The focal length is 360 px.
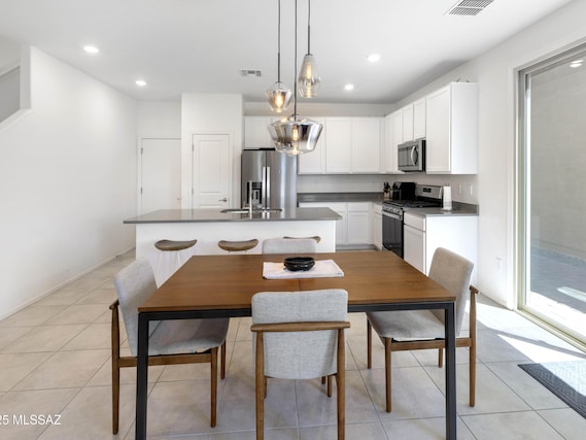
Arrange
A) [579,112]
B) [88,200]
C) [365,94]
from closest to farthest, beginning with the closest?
[579,112] → [88,200] → [365,94]

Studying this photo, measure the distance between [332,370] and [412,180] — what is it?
4.85 meters

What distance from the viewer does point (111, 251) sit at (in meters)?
5.47

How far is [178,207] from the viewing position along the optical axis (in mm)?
6437

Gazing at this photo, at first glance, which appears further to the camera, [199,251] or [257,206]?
[257,206]

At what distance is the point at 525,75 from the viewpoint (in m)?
3.26

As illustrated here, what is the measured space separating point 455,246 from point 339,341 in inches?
117

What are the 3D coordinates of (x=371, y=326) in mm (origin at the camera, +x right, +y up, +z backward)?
(478, -648, -2174)

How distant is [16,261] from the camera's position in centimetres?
350

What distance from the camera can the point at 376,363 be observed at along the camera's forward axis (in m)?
2.41

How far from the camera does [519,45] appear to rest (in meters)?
3.23

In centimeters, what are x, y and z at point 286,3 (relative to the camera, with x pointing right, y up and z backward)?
(-5, 169, -279)

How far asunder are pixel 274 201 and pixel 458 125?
2.80 meters

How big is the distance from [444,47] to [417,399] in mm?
3382

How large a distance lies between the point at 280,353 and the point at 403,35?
10.4ft

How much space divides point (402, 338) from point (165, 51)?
12.2ft

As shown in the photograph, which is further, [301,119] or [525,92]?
[525,92]

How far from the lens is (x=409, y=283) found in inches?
70.3

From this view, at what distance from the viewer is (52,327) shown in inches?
122

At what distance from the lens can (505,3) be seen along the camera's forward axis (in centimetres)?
272

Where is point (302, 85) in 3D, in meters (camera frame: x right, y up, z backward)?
(0.06, 0.80, -2.12)

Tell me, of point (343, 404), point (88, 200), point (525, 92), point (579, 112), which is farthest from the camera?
point (88, 200)

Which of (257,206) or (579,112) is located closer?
(579,112)
